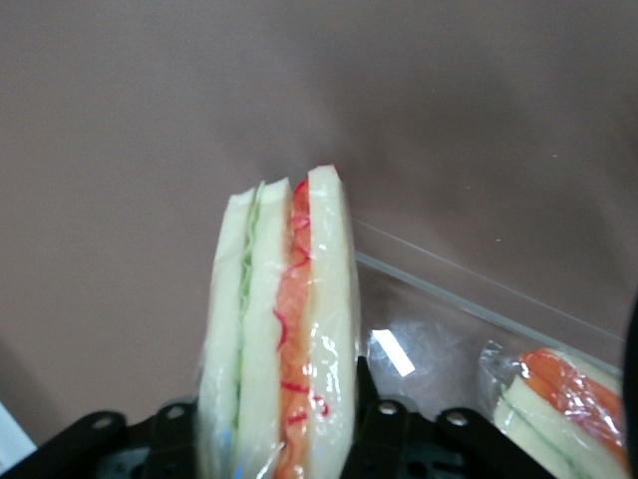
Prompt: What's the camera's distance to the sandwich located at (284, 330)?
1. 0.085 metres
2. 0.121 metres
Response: 2. 0.121 metres

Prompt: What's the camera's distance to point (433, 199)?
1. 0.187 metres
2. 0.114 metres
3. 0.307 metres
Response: 3. 0.307 metres

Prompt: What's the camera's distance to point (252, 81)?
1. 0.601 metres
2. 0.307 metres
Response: 2. 0.307 metres

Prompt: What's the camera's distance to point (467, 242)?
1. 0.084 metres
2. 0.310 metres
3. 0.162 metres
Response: 2. 0.310 metres

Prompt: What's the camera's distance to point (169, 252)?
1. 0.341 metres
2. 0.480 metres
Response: 1. 0.341 metres

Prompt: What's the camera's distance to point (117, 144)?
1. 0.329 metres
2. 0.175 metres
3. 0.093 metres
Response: 1. 0.329 metres

